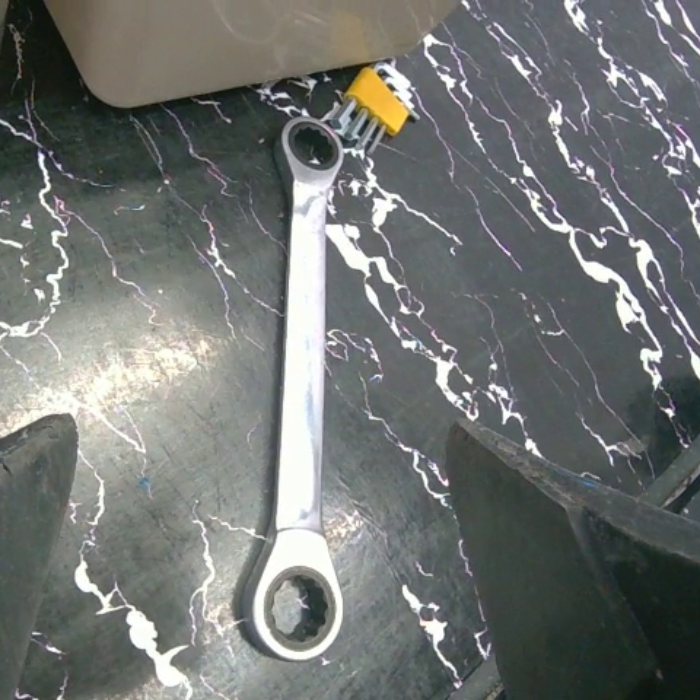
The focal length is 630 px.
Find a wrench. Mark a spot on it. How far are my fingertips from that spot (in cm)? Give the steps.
Where the fingertips would meet: at (258, 431), depth: about 14.9 cm
Wrench: at (295, 560), depth: about 22.8 cm
Forward = object depth - fingertip depth = 22.8 - 14.9 = 7.9 cm
Right of the fingertips: about 1.2 cm
Down from the fingertips: about 5.6 cm
Straight-line distance = sqrt(forward^2 + right^2 + down^2) = sqrt(7.9^2 + 1.2^2 + 5.6^2) = 9.8 cm
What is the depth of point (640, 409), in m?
0.338
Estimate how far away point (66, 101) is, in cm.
26.1
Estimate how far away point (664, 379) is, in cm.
35.2
